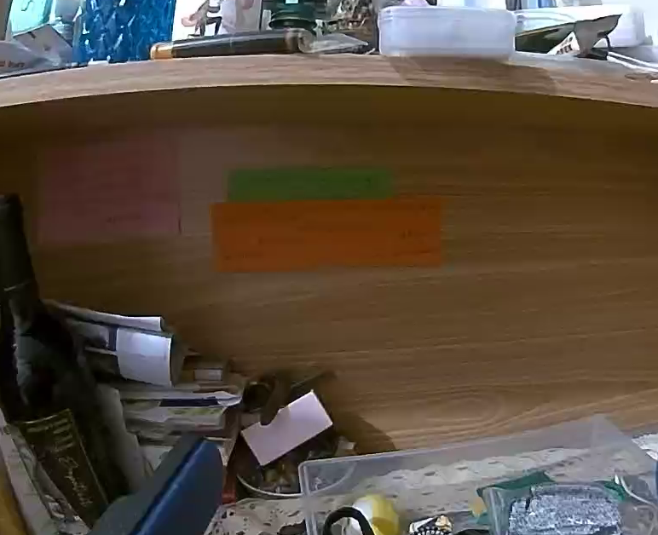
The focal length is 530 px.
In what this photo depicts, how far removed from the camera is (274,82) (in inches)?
9.22

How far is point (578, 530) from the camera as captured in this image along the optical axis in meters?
0.242

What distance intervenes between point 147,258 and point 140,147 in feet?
0.322

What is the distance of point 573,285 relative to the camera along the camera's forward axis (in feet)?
1.598

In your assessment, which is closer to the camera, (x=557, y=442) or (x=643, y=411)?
(x=557, y=442)

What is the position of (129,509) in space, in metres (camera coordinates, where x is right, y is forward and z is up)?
(-0.039, 0.084, -0.043)

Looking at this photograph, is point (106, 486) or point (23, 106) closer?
point (23, 106)

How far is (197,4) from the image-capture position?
0.252m

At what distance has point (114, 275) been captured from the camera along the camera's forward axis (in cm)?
45.7

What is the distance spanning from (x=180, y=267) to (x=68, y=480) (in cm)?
22.2

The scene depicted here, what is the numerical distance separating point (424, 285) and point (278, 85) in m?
0.287

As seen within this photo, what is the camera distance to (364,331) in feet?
1.585

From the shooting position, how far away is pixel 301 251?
18.37 inches

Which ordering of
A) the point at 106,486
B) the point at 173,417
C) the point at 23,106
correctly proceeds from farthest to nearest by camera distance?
the point at 173,417 > the point at 106,486 > the point at 23,106

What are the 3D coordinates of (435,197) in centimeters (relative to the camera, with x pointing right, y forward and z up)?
(9.5, 46.4, 6.4)

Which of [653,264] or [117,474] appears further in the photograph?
[653,264]

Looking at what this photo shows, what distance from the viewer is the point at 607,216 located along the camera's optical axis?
47.5 centimetres

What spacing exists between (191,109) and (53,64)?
0.096 m

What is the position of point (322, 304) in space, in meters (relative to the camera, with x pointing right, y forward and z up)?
(-0.006, 0.477, -0.033)

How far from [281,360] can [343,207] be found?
0.499 feet

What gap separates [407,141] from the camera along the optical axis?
45.2cm

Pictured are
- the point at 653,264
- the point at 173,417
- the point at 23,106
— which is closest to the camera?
the point at 23,106

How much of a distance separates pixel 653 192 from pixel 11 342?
58.5 centimetres
